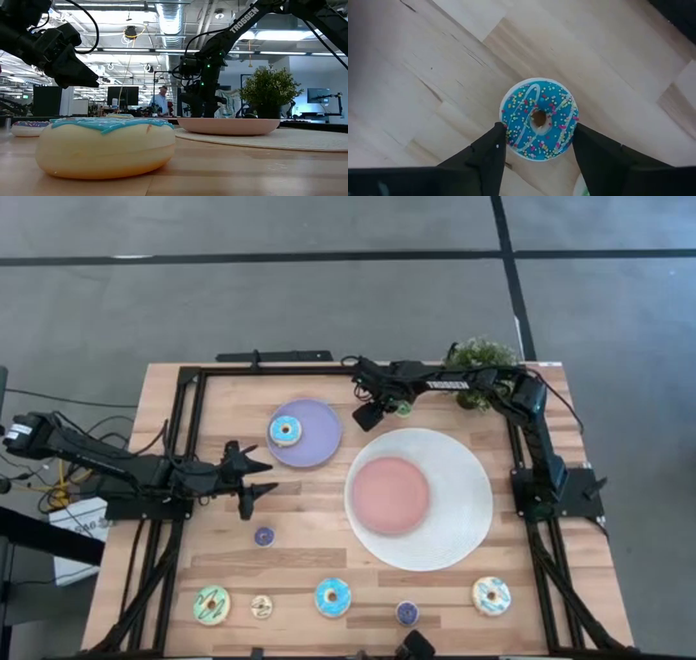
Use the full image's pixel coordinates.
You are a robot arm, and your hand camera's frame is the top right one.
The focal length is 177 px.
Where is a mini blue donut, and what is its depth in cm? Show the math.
Location: (519, 120)
Opposite edges: (527, 79), (553, 158)
Apparent size = √((553 - 527)² + (158 - 79)²) = 83 px
Actual size ≈ 4.5 cm
Depth = focal length · actual size / apparent size = 177 · 4.5 / 83 = 9.6 cm
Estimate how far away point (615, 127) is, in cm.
11.6
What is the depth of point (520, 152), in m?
0.10
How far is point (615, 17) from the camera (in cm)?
11.3
